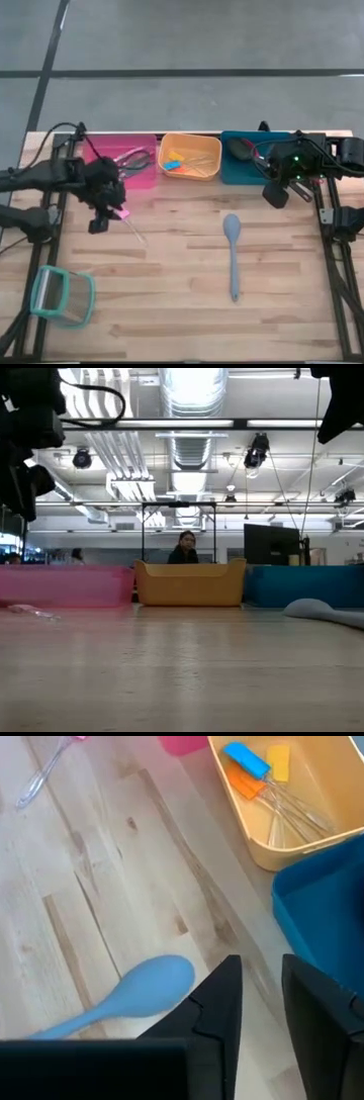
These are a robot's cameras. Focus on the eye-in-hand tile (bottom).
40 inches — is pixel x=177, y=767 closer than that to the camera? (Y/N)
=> Y
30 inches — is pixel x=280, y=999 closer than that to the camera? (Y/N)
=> Y
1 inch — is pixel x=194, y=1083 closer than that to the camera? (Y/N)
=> N
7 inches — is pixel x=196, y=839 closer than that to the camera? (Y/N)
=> N
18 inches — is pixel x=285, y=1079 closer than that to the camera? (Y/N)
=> Y
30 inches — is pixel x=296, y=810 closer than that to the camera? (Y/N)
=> Y
